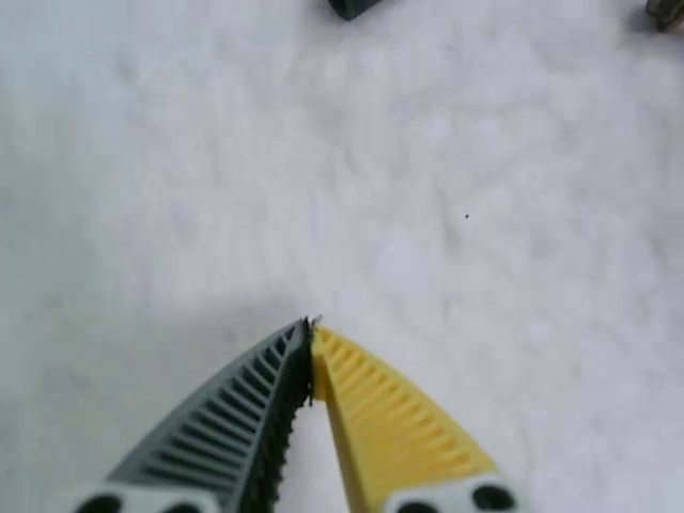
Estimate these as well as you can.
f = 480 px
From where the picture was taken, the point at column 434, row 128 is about 150mm away.
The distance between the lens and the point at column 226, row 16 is 158mm.
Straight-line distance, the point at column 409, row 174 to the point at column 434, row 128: 17mm.
